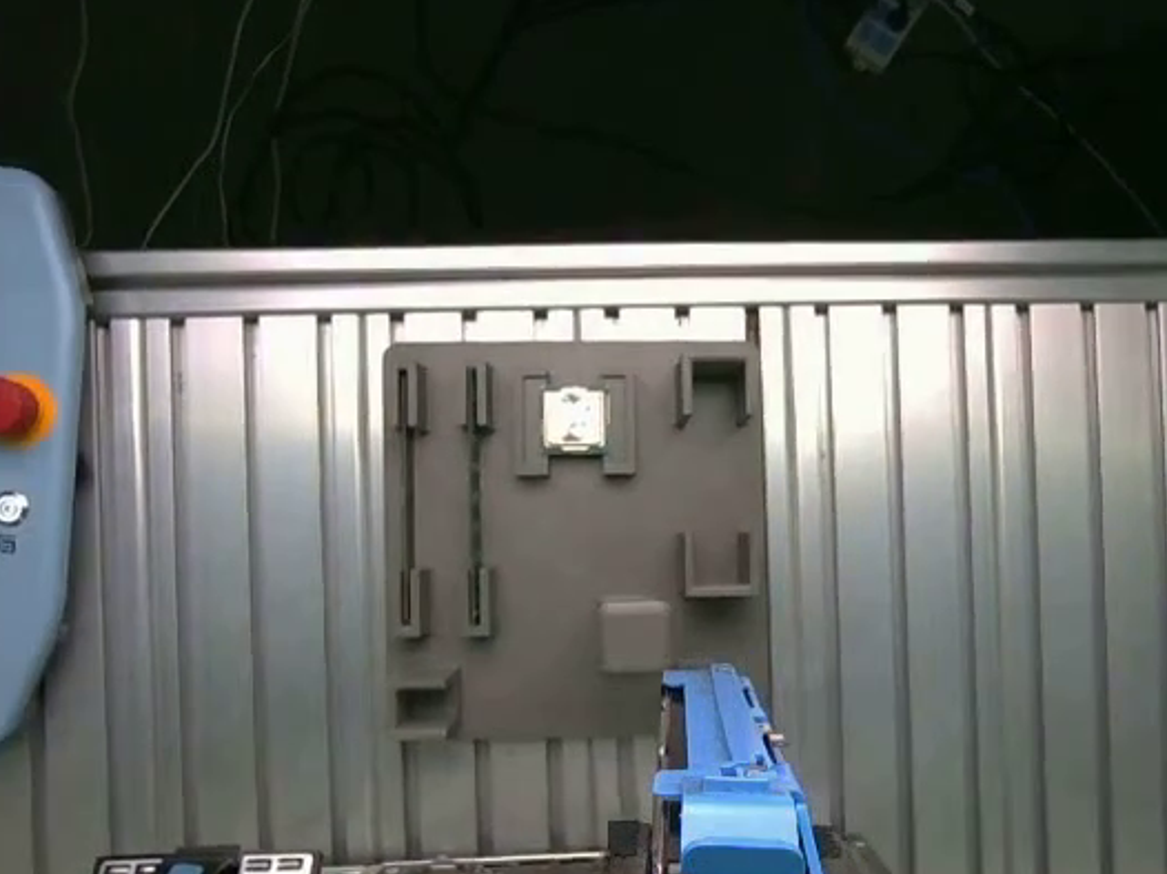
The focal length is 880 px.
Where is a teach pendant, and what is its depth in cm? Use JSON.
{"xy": [14, 449], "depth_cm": 43.7}
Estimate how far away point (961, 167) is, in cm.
136.4
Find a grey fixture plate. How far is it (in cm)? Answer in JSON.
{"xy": [549, 557], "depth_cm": 48.3}
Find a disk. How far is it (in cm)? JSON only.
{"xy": [722, 812], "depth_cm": 13.6}
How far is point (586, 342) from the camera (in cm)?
48.7
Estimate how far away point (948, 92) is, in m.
1.361
